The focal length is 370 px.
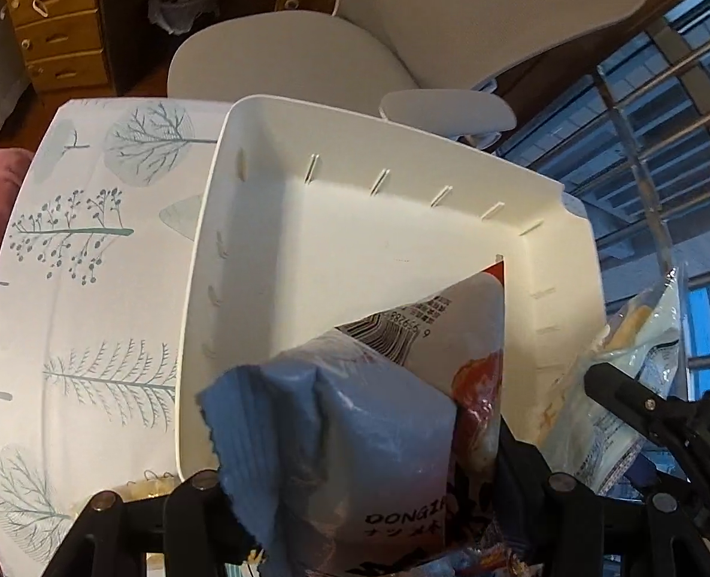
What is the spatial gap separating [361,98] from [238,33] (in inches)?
11.27

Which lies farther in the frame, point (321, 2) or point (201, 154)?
point (321, 2)

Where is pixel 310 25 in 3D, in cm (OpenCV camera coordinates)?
(-10.0, -54.3, 61.6)

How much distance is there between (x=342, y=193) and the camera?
1.024 feet

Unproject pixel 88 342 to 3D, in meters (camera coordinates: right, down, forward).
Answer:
(-0.197, 0.035, 0.217)

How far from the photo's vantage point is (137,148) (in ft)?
0.878

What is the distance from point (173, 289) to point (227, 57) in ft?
1.722

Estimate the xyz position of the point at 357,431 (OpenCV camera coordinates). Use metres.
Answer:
(0.000, 0.028, 0.068)

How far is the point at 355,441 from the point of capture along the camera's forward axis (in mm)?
69

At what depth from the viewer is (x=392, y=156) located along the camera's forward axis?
273 mm

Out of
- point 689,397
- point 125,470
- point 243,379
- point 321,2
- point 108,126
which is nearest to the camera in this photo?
point 243,379

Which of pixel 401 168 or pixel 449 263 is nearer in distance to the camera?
pixel 401 168

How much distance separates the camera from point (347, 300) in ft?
0.945

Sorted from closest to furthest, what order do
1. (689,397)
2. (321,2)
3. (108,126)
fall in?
(108,126) → (689,397) → (321,2)

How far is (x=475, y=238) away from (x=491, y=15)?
393mm

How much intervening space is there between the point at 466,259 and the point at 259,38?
1.934 ft

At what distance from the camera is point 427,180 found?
302 mm

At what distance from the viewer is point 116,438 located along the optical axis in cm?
20.6

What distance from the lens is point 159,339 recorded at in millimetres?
237

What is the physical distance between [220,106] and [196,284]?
214 millimetres

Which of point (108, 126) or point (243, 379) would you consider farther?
point (108, 126)

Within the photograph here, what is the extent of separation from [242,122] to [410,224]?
172 millimetres

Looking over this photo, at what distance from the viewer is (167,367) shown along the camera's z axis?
0.233 m
